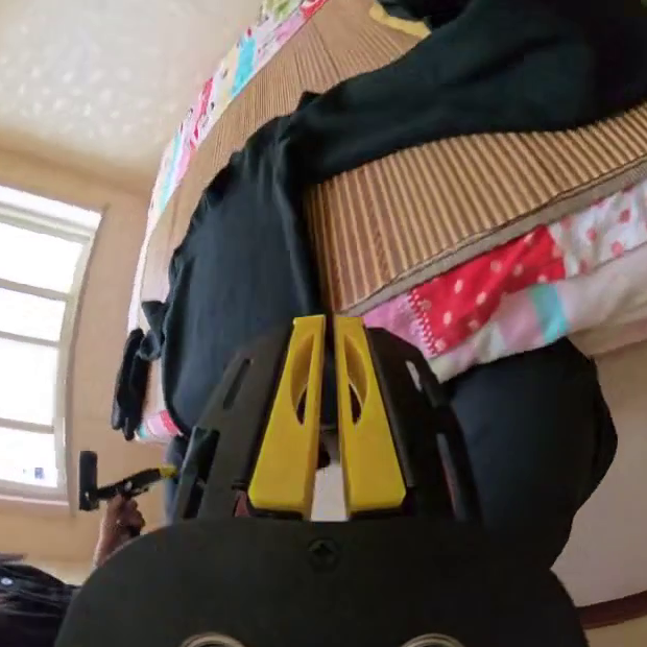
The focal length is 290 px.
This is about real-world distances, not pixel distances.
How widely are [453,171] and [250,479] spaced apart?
20.9cm

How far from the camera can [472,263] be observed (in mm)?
157

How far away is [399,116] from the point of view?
0.205m

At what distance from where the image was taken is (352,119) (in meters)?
0.231

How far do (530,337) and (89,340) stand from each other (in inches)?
62.64

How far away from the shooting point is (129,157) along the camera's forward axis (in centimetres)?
127.7

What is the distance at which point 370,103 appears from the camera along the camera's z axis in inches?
8.48

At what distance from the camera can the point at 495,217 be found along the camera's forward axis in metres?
0.148

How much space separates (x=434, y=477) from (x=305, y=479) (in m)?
0.031

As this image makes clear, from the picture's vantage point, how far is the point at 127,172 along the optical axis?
53.92 inches

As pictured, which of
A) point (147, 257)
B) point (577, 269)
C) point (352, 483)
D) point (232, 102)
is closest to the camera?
point (352, 483)

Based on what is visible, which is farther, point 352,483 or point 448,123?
point 448,123

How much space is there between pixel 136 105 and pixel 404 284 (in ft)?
5.373

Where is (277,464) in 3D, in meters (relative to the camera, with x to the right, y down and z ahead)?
(-0.011, 0.034, 0.065)

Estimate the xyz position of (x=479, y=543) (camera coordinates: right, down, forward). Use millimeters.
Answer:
(30, 42, 42)

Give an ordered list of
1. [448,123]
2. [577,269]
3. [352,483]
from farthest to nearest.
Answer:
1. [448,123]
2. [577,269]
3. [352,483]

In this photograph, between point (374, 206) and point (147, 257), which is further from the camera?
point (147, 257)

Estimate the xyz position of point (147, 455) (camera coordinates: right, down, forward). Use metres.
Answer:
(-0.829, 0.618, 1.143)

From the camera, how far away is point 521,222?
0.136m

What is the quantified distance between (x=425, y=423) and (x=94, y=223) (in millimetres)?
1964

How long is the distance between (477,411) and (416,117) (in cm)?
22.6

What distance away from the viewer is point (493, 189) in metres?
0.152

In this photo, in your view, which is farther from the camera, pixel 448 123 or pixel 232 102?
pixel 232 102
